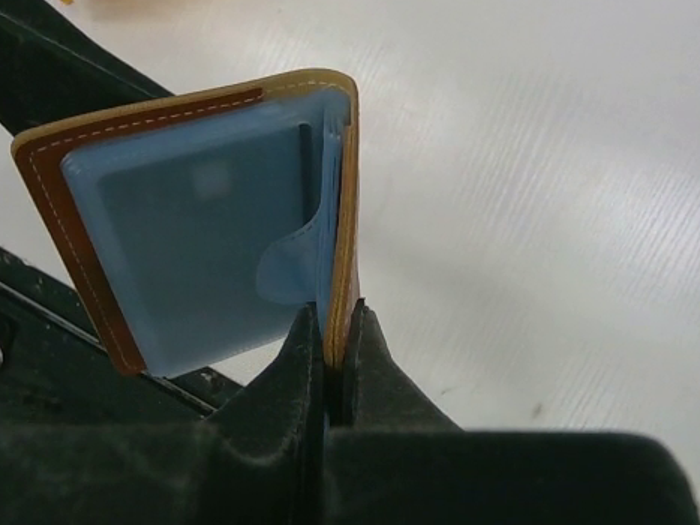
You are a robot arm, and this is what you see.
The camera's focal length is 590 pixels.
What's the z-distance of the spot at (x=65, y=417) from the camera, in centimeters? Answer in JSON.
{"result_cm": 47.8}
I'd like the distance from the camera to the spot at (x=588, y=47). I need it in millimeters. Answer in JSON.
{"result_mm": 372}
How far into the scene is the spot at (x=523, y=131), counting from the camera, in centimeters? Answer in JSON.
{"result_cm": 38.5}
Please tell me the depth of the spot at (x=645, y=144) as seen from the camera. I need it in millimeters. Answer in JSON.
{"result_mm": 368}
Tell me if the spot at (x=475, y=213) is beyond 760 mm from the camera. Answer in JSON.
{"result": false}
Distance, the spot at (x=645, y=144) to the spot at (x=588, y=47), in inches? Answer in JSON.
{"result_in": 2.9}
